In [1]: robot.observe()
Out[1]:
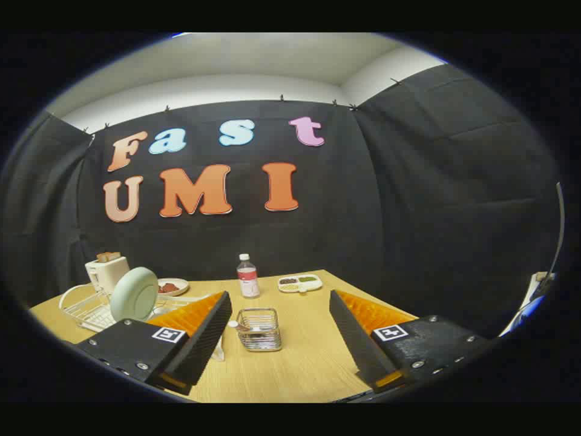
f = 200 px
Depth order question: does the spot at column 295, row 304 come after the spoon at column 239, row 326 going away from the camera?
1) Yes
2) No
1
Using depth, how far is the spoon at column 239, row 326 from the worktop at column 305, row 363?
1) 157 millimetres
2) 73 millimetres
1
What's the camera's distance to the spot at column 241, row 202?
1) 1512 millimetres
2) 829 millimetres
2
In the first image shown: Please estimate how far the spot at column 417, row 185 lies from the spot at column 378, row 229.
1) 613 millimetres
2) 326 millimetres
2
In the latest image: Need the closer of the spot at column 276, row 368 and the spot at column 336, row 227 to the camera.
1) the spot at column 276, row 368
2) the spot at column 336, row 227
1
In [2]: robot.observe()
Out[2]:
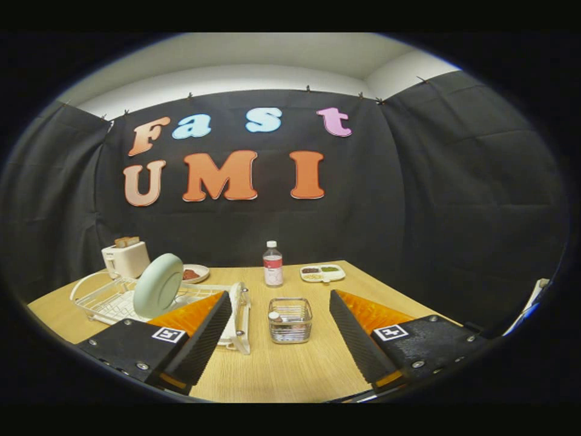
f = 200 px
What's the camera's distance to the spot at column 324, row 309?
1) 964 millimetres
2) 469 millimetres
2
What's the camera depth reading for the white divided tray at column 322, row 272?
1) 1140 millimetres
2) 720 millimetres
2
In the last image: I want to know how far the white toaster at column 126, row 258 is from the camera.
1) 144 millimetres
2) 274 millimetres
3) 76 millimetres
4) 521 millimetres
4
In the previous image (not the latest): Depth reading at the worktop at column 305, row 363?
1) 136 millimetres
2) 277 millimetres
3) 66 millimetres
2
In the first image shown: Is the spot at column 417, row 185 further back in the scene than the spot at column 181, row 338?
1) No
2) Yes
2
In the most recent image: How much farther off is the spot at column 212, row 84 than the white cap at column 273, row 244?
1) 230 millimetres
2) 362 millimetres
1
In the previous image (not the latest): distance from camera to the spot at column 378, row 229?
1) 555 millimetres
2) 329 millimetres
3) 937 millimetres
3
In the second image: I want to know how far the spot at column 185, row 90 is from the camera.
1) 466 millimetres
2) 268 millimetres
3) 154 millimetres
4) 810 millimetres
4
